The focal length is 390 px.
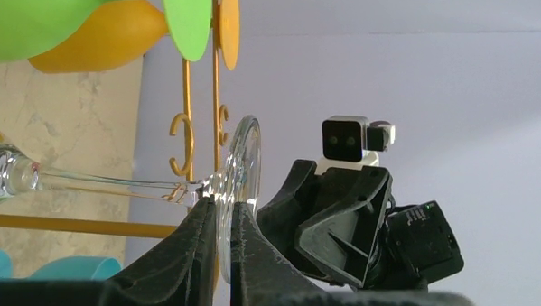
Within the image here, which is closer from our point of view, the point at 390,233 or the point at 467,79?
the point at 390,233

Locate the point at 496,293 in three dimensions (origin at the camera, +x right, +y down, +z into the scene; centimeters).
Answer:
(44.2, 27.7, 79.2)

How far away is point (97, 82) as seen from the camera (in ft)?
2.29

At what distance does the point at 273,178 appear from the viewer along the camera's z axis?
0.88 meters

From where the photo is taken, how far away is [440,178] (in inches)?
32.99

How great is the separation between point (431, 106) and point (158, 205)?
651 mm

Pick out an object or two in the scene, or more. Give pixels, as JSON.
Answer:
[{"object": "rack", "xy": [187, 86]}, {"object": "stem", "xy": [100, 185]}]

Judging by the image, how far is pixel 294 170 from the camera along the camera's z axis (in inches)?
14.31

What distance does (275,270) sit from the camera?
0.08 metres

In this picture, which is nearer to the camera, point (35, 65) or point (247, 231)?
point (247, 231)

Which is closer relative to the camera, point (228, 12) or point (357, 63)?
point (228, 12)

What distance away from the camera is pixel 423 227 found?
0.39 m

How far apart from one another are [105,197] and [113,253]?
0.409 feet

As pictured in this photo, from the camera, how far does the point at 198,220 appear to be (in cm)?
11.5

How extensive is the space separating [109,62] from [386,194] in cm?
25.6

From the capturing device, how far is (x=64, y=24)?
20.5 cm

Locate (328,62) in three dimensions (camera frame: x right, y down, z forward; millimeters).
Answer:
(132, -209, 903)

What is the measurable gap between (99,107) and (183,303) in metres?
0.73
